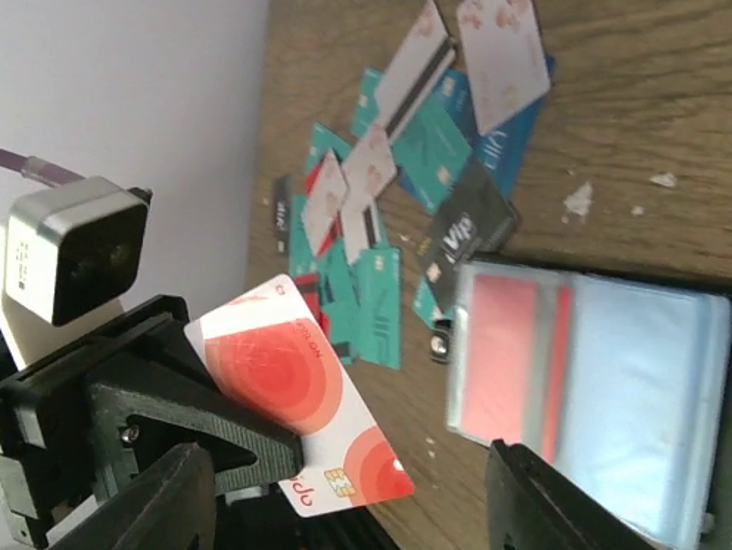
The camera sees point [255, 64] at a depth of 0.729 m.
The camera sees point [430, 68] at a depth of 0.374 m.
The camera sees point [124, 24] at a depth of 0.649 m.
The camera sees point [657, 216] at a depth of 0.238 m.
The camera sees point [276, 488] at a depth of 0.562 m.
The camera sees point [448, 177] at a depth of 0.358 m.
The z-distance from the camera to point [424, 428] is 0.381 m.
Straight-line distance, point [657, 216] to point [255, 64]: 0.608 m.
